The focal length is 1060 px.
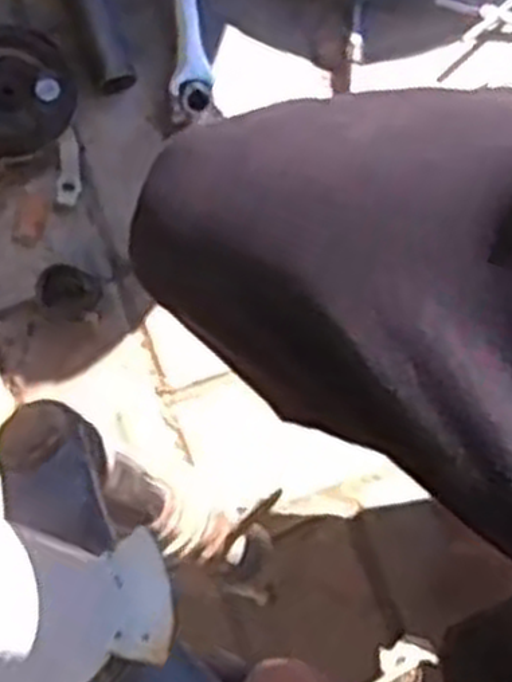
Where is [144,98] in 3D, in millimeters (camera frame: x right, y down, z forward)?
(-85, -184, 795)

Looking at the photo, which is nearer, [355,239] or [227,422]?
[355,239]

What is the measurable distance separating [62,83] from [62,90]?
20mm

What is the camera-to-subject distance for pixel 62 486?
0.31 metres

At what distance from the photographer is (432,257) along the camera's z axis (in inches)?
18.87

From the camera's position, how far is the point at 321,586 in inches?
29.42

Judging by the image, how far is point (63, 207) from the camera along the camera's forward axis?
774mm

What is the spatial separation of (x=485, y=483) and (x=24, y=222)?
0.44 meters

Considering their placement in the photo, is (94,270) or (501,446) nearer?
(501,446)

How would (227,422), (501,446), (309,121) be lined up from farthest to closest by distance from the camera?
1. (227,422)
2. (309,121)
3. (501,446)

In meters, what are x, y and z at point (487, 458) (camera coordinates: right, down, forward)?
(0.095, 0.049, 0.459)

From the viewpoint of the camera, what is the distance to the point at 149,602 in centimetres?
26.6

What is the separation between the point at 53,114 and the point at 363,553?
384 mm

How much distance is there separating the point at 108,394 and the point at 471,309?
14.11 inches

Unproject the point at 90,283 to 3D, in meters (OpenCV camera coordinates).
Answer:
(-0.120, -0.041, 0.757)

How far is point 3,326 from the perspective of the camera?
75.8 centimetres

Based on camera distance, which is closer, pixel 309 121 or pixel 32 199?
pixel 309 121

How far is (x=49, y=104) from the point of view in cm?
75.3

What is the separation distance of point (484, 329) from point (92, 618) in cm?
25.9

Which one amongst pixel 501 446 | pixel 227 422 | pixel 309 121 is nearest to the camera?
pixel 501 446

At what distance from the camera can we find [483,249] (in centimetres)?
47.1

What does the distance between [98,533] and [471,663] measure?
0.23 metres

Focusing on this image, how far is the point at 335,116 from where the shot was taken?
53.2 cm
